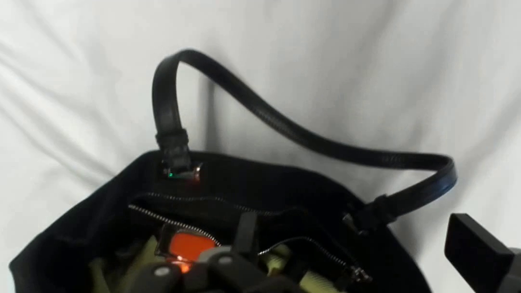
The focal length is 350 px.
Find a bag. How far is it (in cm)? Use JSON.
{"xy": [185, 189], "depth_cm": 23.2}
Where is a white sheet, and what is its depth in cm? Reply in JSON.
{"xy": [453, 77], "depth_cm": 30.6}
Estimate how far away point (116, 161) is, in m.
0.33
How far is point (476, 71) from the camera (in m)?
0.30
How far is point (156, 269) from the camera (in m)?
0.11
